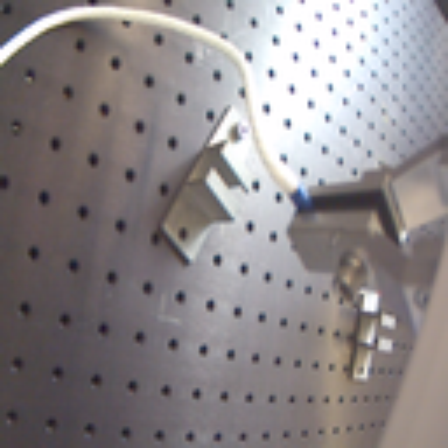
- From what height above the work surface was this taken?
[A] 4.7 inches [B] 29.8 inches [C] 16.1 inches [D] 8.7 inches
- [D]
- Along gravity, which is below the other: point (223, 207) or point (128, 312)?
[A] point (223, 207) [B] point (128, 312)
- [B]
